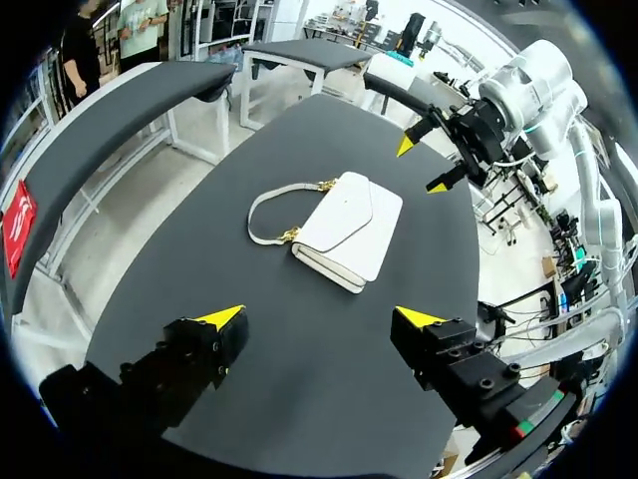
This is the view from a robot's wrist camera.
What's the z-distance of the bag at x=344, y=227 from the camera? About 33.5 cm.
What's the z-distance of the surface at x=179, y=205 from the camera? About 34.3 cm.
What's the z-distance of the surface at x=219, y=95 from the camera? About 84.8 cm.
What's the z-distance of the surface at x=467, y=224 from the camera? About 53.8 cm.
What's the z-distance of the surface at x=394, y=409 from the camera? About 25.6 cm.
